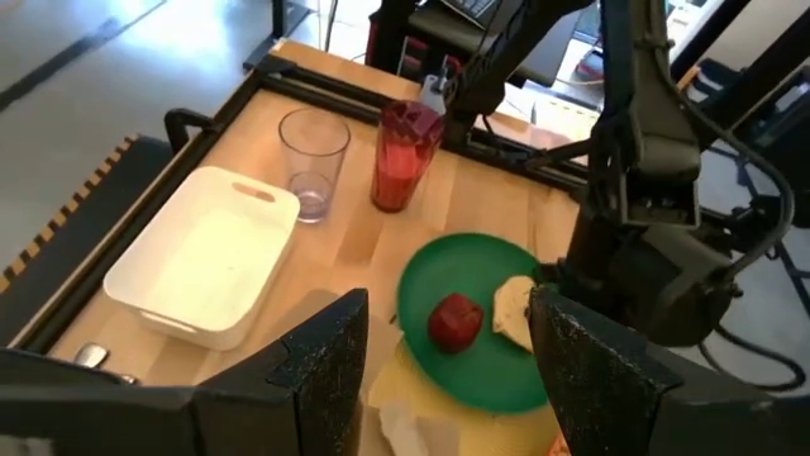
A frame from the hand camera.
I'd like to know the width of the small red apple. I need it in millimetres. Tell me briefly. The width of the small red apple is 55 mm.
How much is the width of the cup at (411, 124)? I need it in millimetres. Tell me briefly. The cup at (411, 124) is roughly 74 mm across.
Whats the length of the cup at (411, 124)
I need it in millimetres. Tell me briefly. End to end, the cup at (411, 124) spans about 164 mm.
